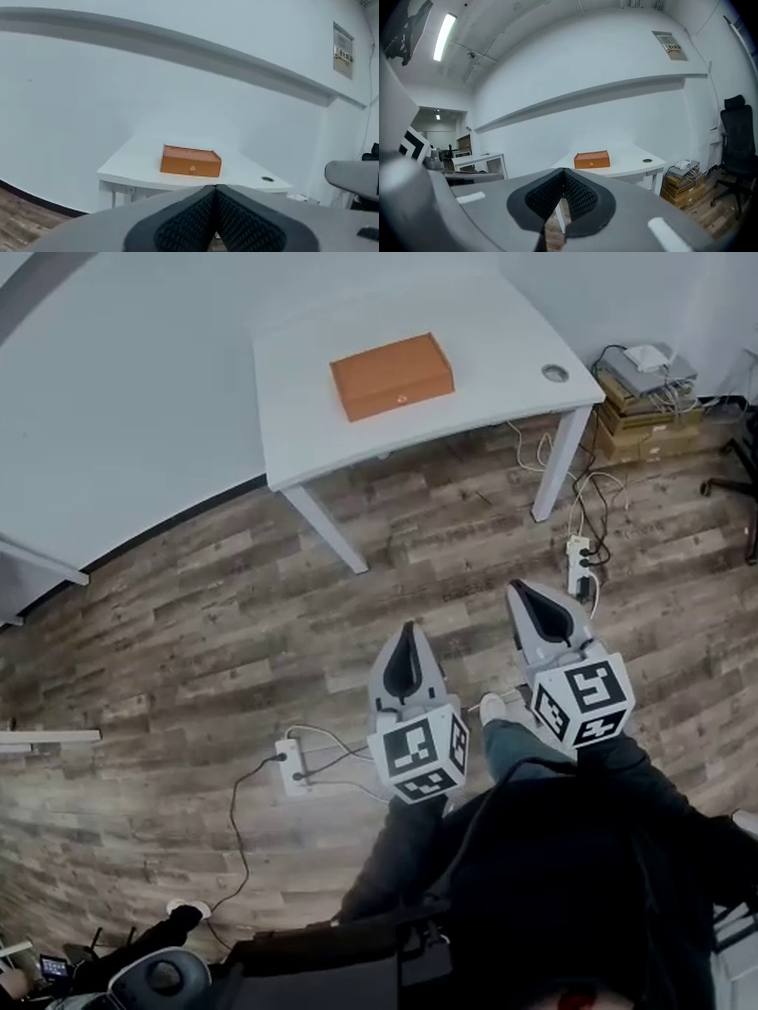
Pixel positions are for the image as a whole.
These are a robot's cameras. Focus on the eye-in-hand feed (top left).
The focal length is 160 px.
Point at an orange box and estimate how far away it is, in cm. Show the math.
Location: (190, 161)
Edges: (162, 158), (220, 166)
Span in the image = √((220 - 162)² + (166 - 158)²) = 59 px
Real span ≈ 23.6 cm
Depth = focal length × real span / span in the image = 160 × 23.6 / 59 = 64.0 cm
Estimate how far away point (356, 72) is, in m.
1.55
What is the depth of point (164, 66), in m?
1.11
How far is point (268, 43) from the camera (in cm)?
117.1
